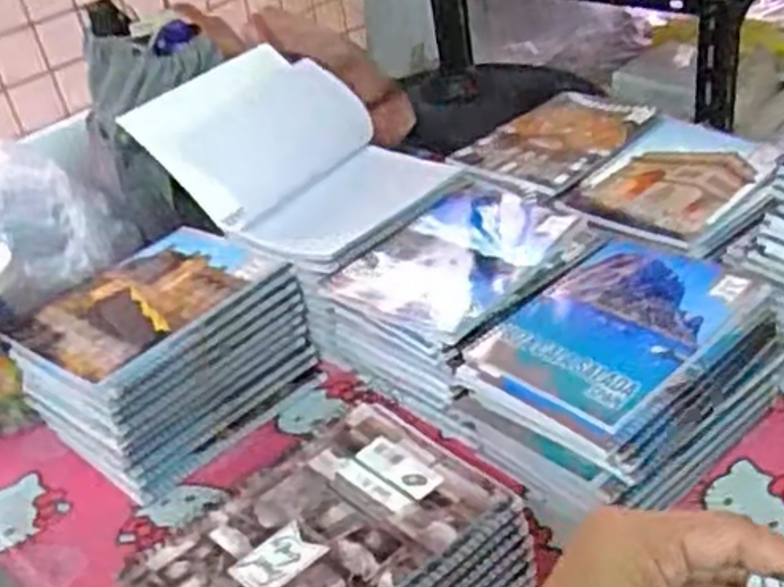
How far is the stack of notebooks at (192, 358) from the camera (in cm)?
86.0
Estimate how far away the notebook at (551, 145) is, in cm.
101.5
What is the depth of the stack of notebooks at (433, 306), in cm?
87.8
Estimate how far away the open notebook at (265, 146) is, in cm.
96.5
